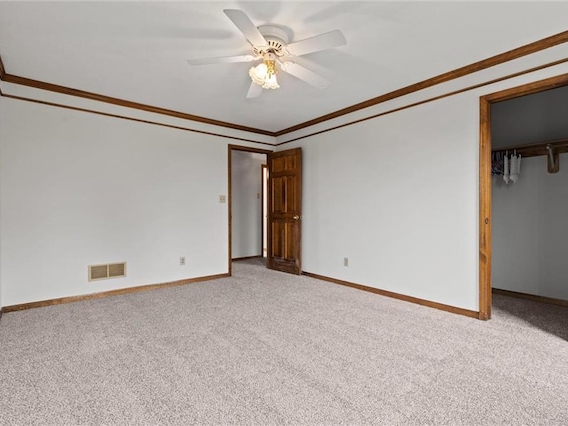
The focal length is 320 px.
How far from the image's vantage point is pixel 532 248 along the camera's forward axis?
3701mm

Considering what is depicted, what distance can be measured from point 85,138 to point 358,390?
3899 mm

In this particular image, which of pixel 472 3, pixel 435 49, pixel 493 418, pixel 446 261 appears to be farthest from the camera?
pixel 446 261

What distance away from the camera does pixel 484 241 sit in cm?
297

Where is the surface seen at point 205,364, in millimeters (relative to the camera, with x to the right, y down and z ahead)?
(-525, 1016, 2159)

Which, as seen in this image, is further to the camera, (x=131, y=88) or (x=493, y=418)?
(x=131, y=88)

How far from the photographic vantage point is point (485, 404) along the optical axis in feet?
5.52

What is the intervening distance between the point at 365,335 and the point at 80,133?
379cm

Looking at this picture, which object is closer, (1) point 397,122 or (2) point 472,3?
(2) point 472,3

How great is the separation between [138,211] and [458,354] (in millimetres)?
3843

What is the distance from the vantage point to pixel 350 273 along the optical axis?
4.33 meters

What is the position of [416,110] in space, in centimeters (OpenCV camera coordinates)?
(148, -115, 354)

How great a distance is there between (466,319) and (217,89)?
3.50m

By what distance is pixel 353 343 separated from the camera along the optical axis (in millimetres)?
2467

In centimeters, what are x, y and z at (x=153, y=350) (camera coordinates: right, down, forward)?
(-96, 102, 239)

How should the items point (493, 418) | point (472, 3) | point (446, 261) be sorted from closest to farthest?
point (493, 418), point (472, 3), point (446, 261)

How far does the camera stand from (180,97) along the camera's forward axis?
3887 millimetres

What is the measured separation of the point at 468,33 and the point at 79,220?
14.1ft

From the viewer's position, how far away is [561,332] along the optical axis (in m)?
2.64

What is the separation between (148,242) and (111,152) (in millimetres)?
1220

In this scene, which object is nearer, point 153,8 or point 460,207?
point 153,8

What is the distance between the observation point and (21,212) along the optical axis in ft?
11.2

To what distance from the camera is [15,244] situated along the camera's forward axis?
3.40 meters
